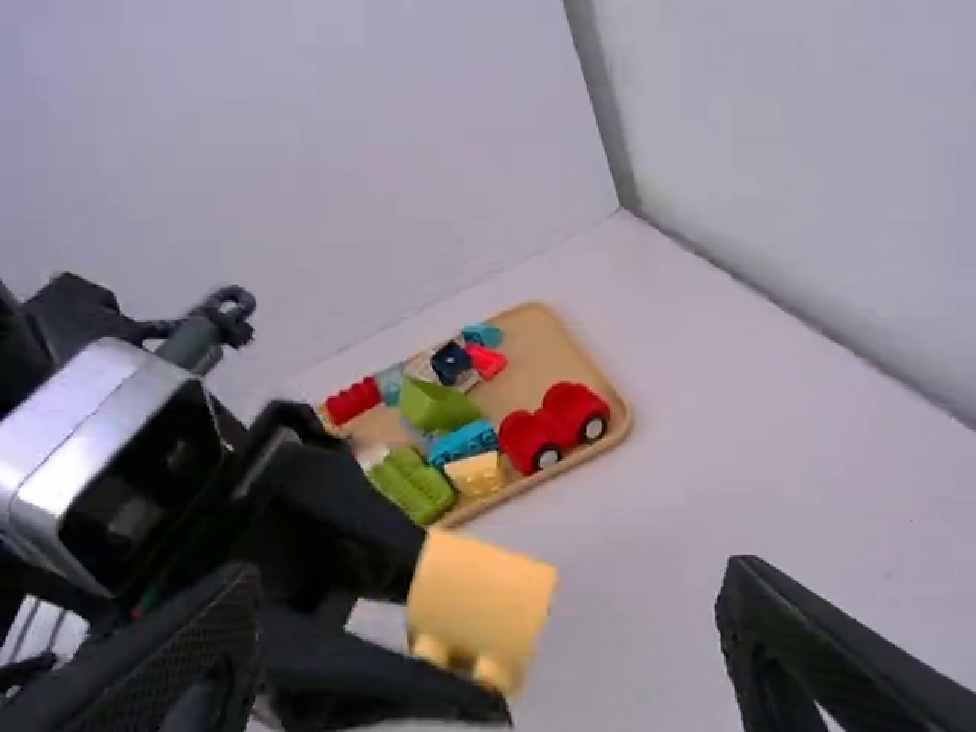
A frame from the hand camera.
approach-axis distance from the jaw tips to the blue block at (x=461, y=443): 380mm.
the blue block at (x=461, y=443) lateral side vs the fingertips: Left.
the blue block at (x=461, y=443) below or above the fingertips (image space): Above.
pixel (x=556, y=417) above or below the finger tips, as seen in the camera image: Above.
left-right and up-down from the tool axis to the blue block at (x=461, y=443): 28mm left and 215mm down.
